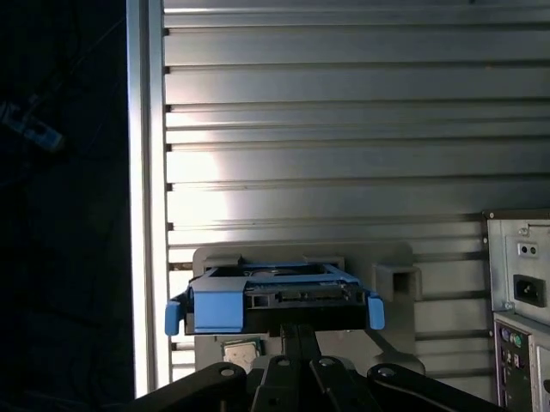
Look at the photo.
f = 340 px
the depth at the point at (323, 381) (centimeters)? ~9.5 centimeters.
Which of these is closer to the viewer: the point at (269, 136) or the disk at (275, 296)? The disk at (275, 296).
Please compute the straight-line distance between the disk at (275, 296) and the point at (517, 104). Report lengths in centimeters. ~34.3 centimeters.
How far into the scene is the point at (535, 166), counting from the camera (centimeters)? ~35.1 centimeters.
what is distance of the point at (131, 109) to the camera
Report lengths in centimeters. ~33.9 centimeters.
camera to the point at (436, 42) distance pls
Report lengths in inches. ~13.8 inches.
